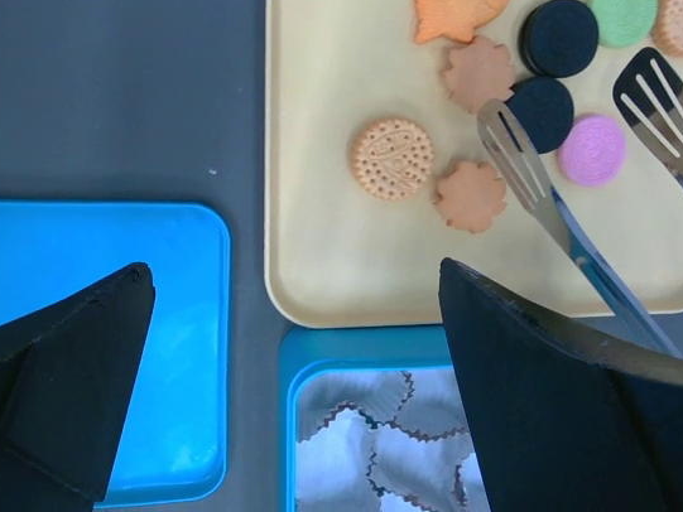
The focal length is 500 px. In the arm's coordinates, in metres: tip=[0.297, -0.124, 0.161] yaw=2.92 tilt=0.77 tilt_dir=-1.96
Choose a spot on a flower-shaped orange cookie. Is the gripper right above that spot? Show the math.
Flower-shaped orange cookie: pixel (474, 191)
Where the gripper would land: (255, 215)
Error right in the image ≈ 0.128 m
Error up in the image ≈ 0.013 m
Image right, in the arm's axes = (cos(yaw), sin(yaw)) = (cos(2.92), sin(2.92)) = (-0.976, 0.220)
Image up, in the arm's axes = (-sin(yaw), cos(yaw)) = (-0.220, -0.976)
Move = error right × image right + error up × image up = 0.128 × (-0.976, 0.220) + 0.013 × (-0.220, -0.976) = (-0.128, 0.015) m
Target = tip + move = (0.297, -0.124) + (-0.128, 0.015) = (0.169, -0.109) m
Distance to move = √((-0.128)² + 0.015²) = 0.129 m
Lined up (within 0.02 m)? 0.129 ≥ 0.02, so no
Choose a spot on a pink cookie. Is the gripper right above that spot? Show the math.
Pink cookie: pixel (591, 155)
Where the gripper would land: (255, 215)
Error right in the image ≈ 0.209 m
Error up in the image ≈ 0.035 m
Image right, in the arm's axes = (cos(yaw), sin(yaw)) = (cos(2.92), sin(2.92)) = (-0.976, 0.220)
Image up, in the arm's axes = (-sin(yaw), cos(yaw)) = (-0.220, -0.976)
Move = error right × image right + error up × image up = 0.209 × (-0.976, 0.220) + 0.035 × (-0.220, -0.976) = (-0.212, 0.012) m
Target = tip + move = (0.297, -0.124) + (-0.212, 0.012) = (0.085, -0.112) m
Distance to move = √((-0.212)² + 0.012²) = 0.212 m
Lined up (within 0.02 m)? 0.212 ≥ 0.02, so no
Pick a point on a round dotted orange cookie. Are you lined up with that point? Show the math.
Round dotted orange cookie: pixel (391, 151)
Where the gripper would land: (255, 215)
Error right in the image ≈ 0.078 m
Error up in the image ≈ 0.037 m
Image right, in the arm's axes = (cos(yaw), sin(yaw)) = (cos(2.92), sin(2.92)) = (-0.976, 0.220)
Image up, in the arm's axes = (-sin(yaw), cos(yaw)) = (-0.220, -0.976)
Move = error right × image right + error up × image up = 0.078 × (-0.976, 0.220) + 0.037 × (-0.220, -0.976) = (-0.084, -0.019) m
Target = tip + move = (0.297, -0.124) + (-0.084, -0.019) = (0.213, -0.143) m
Distance to move = √((-0.084)² + (-0.019)²) = 0.086 m
Lined up (within 0.02 m)? 0.086 ≥ 0.02, so no
